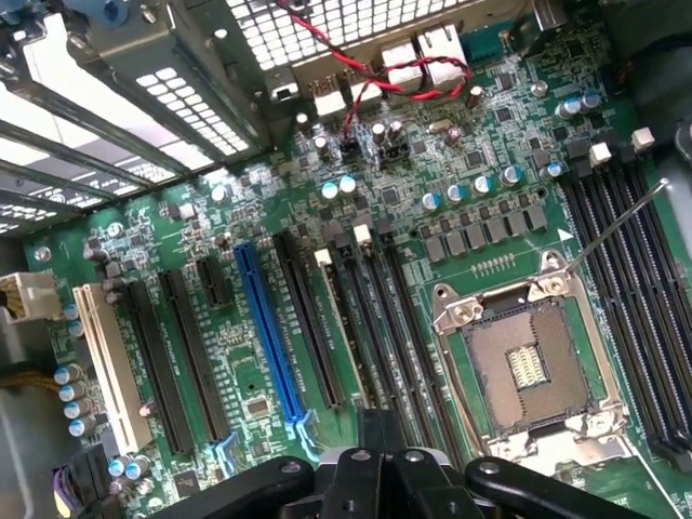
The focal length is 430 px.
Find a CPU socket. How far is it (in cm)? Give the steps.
Location: (526, 368)
Opposite edges: (503, 285), (559, 467)
Apparent size = √((559 − 503)² + (467 − 285)²) = 190 px
Actual size ≈ 8.9 cm
Depth = focal length × actual size / apparent size = 430 × 8.9 / 190 = 20.1 cm
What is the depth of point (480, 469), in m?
0.09
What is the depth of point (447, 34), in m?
0.18
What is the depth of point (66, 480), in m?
0.19
